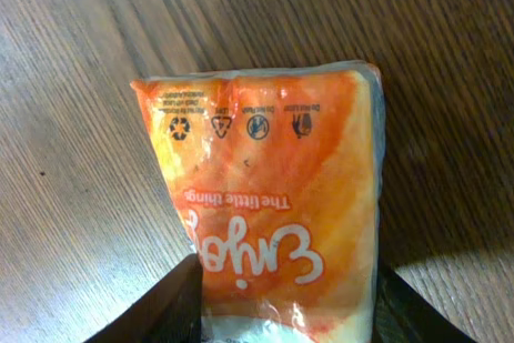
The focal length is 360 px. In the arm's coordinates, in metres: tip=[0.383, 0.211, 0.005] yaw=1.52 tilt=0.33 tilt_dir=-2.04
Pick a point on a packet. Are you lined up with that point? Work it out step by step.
Packet: pixel (268, 135)
Where the gripper would land: (280, 274)
Offset right in the picture ≈ 0.001 m
Offset up in the picture ≈ 0.042 m
Picture right, in the arm's axes = (cos(yaw), sin(yaw)) = (cos(1.52), sin(1.52)) = (0.051, 0.999)
Picture up, in the arm's axes = (-sin(yaw), cos(yaw)) = (-0.999, 0.051)
Move = offset right · picture right + offset up · picture up = 0.001 · (0.051, 0.999) + 0.042 · (-0.999, 0.051) = (-0.042, 0.003) m
Goal = tip + move = (0.383, 0.211) + (-0.042, 0.003) = (0.341, 0.214) m
Length of the move = √((-0.042)² + 0.003²) = 0.042 m
Lined up (within 0.02 m)? 0.042 ≥ 0.02, so no
